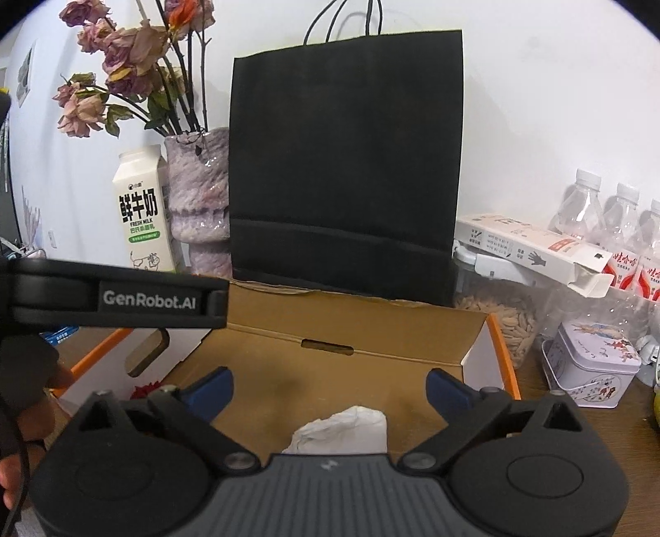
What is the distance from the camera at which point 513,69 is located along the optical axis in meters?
0.23

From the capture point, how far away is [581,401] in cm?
23.0

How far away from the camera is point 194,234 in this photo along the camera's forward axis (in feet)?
1.20

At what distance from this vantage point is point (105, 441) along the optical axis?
0.168ft

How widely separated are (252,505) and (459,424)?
2.10 inches

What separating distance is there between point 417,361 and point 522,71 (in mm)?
364

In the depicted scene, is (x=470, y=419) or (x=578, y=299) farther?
(x=578, y=299)

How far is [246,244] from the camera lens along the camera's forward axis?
1.166 feet

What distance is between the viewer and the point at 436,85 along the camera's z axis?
7.70 inches

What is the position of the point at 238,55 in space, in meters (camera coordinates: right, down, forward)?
(-0.144, -0.376, 0.350)

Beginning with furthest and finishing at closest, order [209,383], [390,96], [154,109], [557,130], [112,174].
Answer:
[112,174]
[154,109]
[557,130]
[390,96]
[209,383]

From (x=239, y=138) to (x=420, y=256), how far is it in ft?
0.77

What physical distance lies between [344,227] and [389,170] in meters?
0.07

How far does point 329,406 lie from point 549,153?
0.37 meters

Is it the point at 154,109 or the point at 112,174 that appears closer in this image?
the point at 154,109

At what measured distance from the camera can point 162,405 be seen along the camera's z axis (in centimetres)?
7.4

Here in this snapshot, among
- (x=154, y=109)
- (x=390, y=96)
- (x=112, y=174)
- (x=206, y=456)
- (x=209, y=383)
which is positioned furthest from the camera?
(x=112, y=174)

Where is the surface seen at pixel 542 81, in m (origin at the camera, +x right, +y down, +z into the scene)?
(0.246, -0.251, 0.222)

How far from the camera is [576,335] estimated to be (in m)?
0.24

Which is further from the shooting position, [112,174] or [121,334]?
[112,174]

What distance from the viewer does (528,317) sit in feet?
0.87

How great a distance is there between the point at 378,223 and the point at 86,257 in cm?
109.5

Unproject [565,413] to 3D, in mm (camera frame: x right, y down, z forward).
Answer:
(70, 35, 67)
